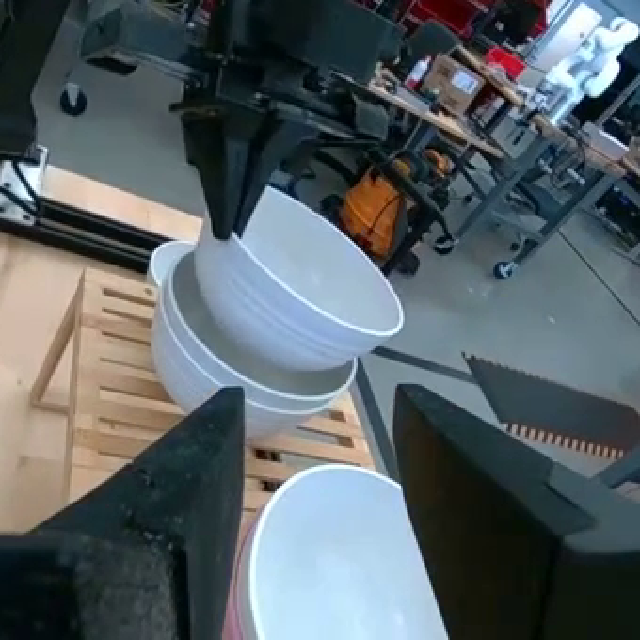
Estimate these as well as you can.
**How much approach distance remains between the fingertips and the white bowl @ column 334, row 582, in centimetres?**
About 16.9 centimetres.

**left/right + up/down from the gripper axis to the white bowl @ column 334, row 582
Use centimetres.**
Right 3.1 centimetres, then down 21.1 centimetres.

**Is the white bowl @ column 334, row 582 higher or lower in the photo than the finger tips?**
Lower.

